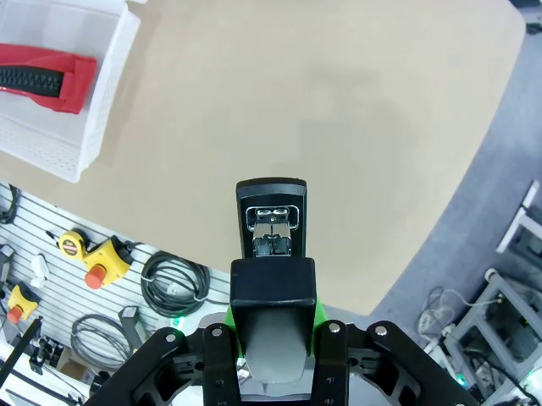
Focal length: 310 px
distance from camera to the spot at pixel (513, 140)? 1302 millimeters
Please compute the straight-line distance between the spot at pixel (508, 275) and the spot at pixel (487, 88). 2034 millimeters
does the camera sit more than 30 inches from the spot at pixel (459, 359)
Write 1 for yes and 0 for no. 1
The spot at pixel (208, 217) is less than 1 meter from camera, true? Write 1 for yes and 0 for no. 1
